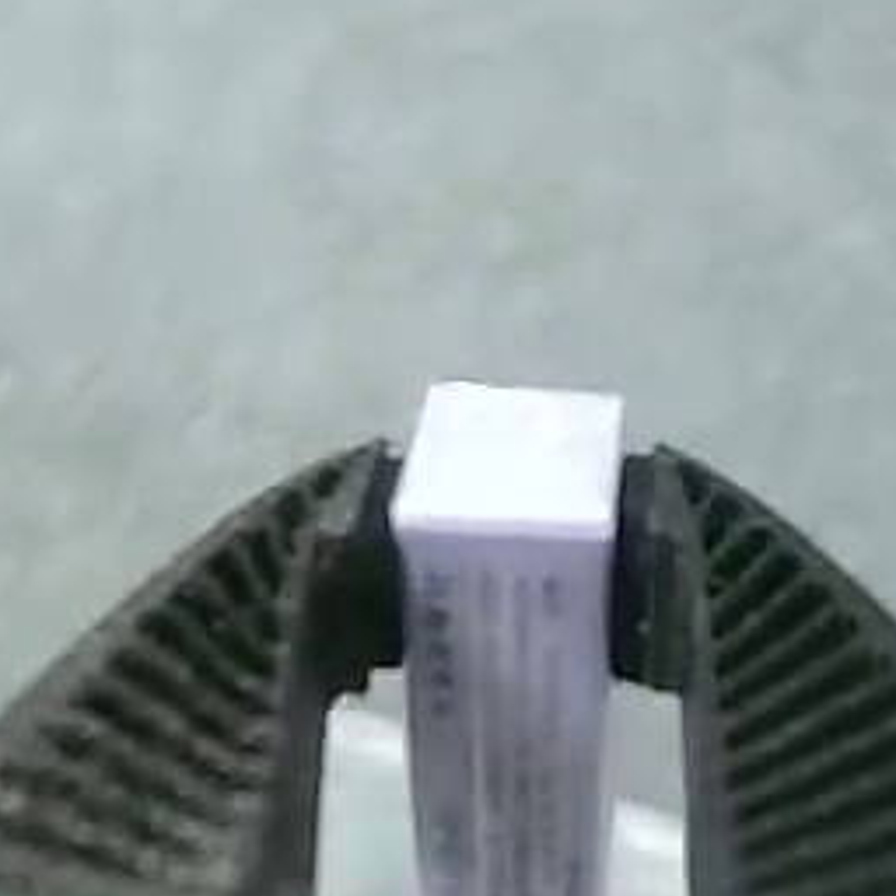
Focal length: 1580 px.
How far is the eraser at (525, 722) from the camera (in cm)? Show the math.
Physical size ~ 1.7 cm
Edge pixels: (407, 719), (606, 725)
Apparent size = sqrt((606 - 407)**2 + (725 - 719)**2) = 199 px
Distance from the camera = focal length * physical size / apparent size = 1580 * 1.7 / 199 = 13.5 cm
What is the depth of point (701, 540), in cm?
12.0
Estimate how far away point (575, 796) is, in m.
0.137
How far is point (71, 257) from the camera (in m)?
0.427
